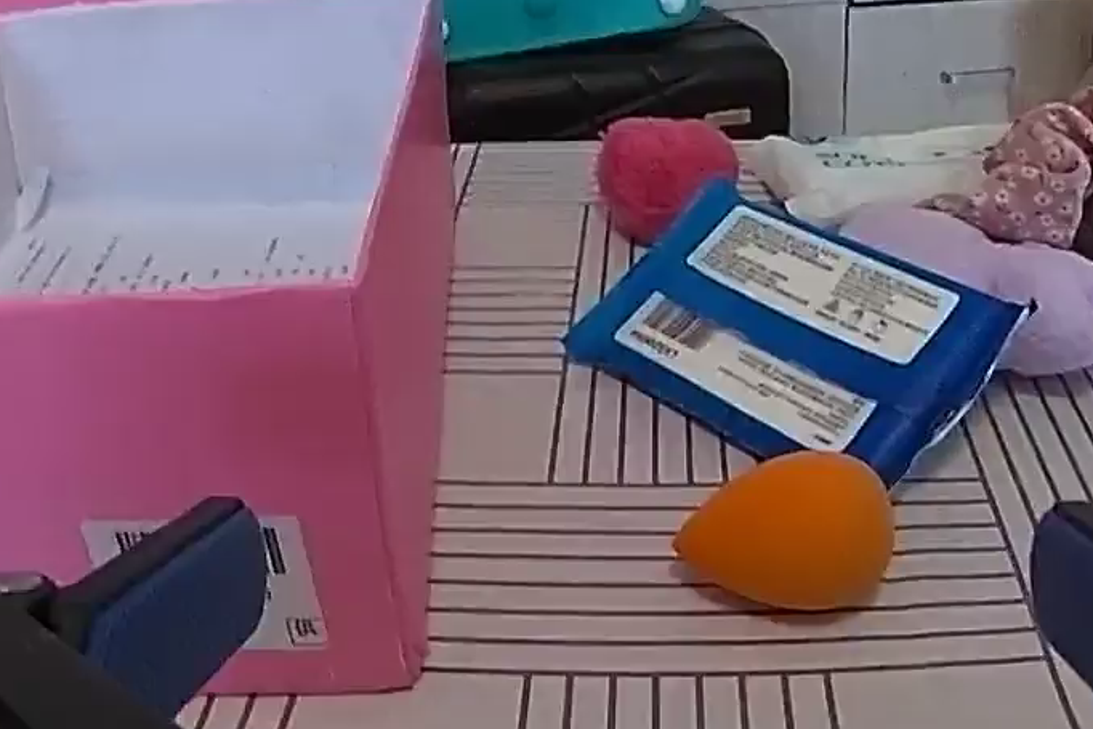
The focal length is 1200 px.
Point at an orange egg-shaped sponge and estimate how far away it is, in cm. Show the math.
Pixel: (794, 534)
Edges: (678, 531), (891, 531)
Span in pixels = 891 − 678 = 213 px
True span ≈ 5.2 cm
Depth = focal length × true span ÷ span in pixels = 1200 × 5.2 ÷ 213 = 29.3 cm
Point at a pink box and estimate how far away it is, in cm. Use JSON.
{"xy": [117, 252], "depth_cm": 46.1}
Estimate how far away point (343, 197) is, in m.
0.498
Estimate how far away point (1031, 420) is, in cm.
36.0
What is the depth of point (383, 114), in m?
0.483
